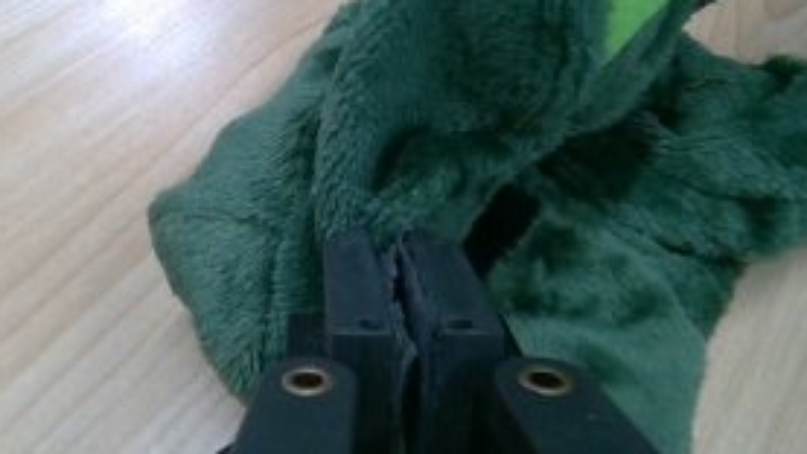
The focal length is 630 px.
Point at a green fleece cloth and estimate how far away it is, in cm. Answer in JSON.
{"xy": [694, 158], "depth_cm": 15.1}
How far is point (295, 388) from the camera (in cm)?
7.2
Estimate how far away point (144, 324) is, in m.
0.16
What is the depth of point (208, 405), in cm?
15.2
